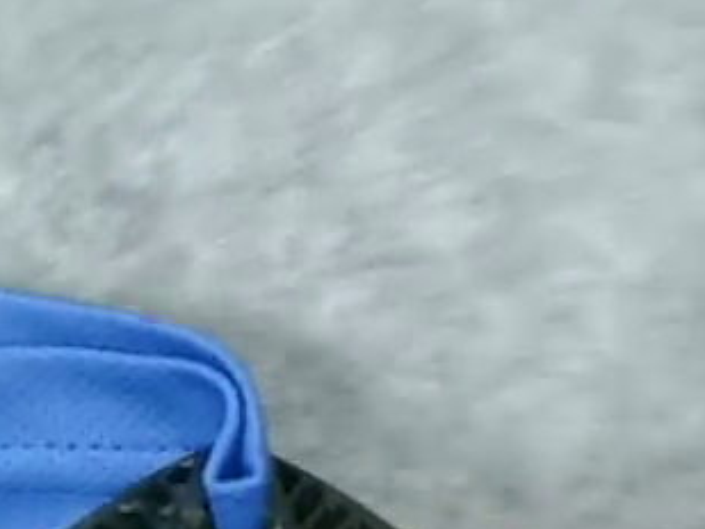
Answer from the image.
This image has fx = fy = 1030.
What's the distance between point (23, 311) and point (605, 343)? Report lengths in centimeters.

Best guess: 7.9 cm.

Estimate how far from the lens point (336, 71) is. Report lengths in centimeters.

Maybe 13.5 cm.

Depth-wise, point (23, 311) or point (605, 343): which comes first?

Point (23, 311) is the nearer one.

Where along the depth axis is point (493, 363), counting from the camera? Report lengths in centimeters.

Depth: 14.4 cm.

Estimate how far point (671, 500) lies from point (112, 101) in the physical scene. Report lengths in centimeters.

Somewhere around 9.7 cm.

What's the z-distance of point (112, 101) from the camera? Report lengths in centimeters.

13.0 cm from the camera.

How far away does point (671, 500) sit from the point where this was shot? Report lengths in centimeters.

15.2 cm, roughly.

